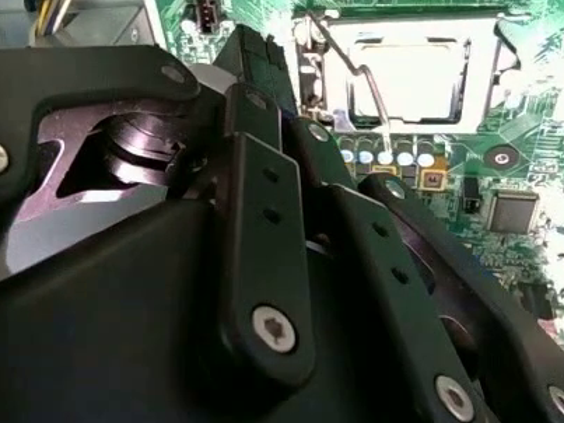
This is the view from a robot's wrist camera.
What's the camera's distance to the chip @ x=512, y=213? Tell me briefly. The range from the camera to the chip @ x=512, y=213 is 9 in.
